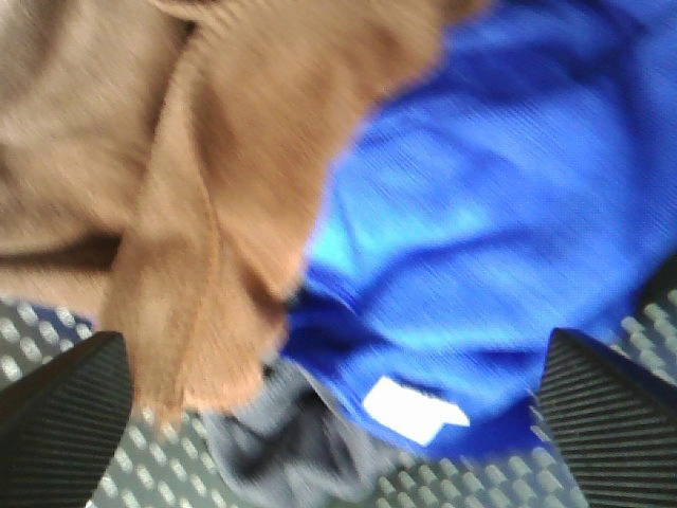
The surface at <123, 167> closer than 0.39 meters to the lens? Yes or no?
Yes

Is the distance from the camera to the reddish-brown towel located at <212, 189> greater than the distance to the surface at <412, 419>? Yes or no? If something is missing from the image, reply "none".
No

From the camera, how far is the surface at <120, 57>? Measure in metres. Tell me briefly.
Measured from the camera, the surface at <120, 57> is 0.145 meters away.

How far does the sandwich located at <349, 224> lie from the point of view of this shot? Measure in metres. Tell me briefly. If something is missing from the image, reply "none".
none

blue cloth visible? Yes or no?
Yes

